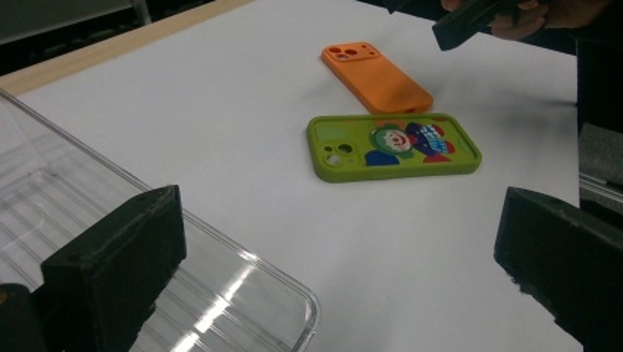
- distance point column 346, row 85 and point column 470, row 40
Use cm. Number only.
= 26.3
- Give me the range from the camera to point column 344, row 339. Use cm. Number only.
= 18.2
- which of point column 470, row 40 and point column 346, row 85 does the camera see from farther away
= point column 470, row 40
